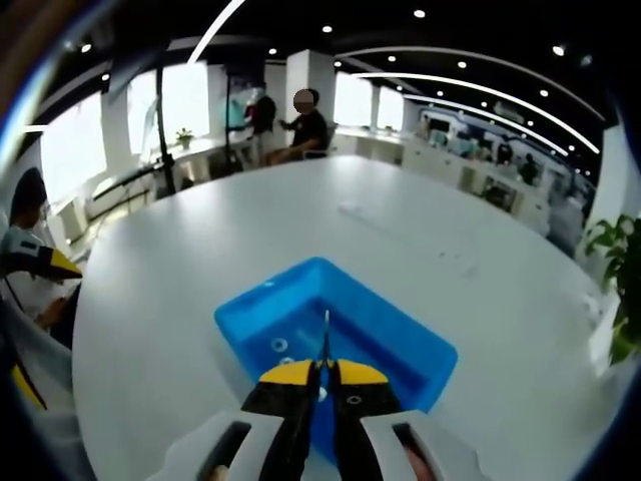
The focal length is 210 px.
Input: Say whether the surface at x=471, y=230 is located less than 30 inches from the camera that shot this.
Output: Yes
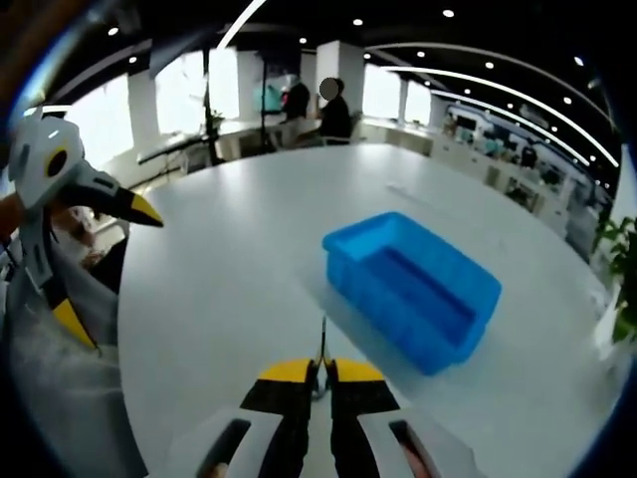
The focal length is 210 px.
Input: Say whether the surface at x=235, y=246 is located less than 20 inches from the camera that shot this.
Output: Yes
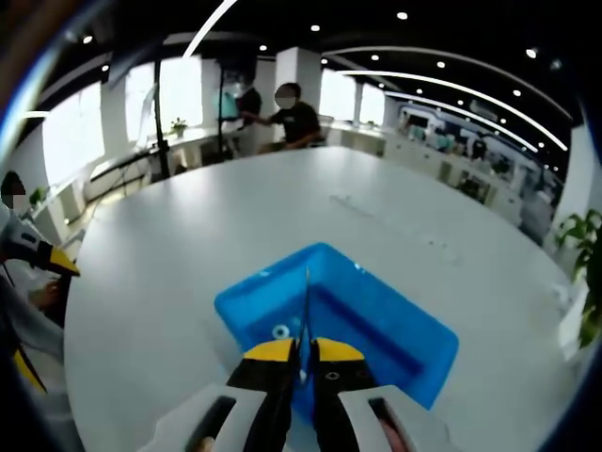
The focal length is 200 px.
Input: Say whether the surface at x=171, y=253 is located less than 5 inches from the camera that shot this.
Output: No
